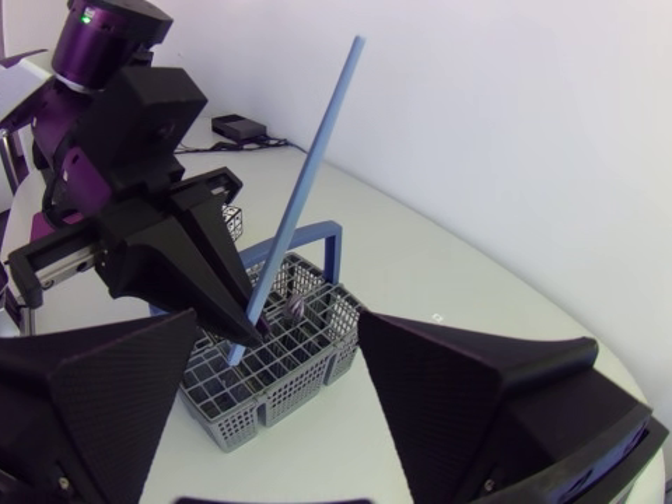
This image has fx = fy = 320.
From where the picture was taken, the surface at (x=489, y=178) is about sixty-four centimetres away.
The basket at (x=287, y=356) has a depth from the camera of thirty centimetres.
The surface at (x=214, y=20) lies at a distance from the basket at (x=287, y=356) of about one hundred fifty-three centimetres.
